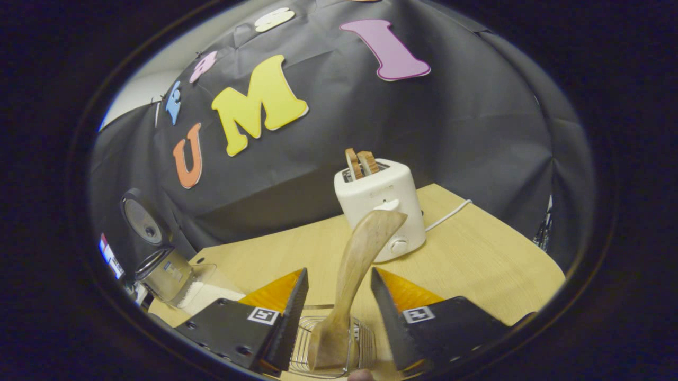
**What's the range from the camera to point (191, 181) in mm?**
approximately 652 millimetres

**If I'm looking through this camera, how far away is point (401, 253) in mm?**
approximately 302 millimetres

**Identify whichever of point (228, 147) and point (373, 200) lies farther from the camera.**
point (228, 147)

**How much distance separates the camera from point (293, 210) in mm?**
approximately 619 millimetres

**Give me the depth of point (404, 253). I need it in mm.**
approximately 307 millimetres

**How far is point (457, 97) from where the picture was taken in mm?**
approximately 325 millimetres

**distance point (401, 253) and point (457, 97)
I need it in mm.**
approximately 531 millimetres

